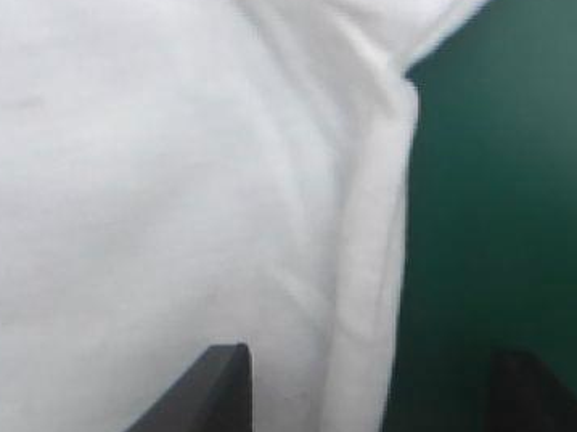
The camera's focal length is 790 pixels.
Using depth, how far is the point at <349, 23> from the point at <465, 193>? 33 millimeters.
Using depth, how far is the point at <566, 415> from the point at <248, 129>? 64 millimeters.
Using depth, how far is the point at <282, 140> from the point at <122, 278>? 36 millimeters.
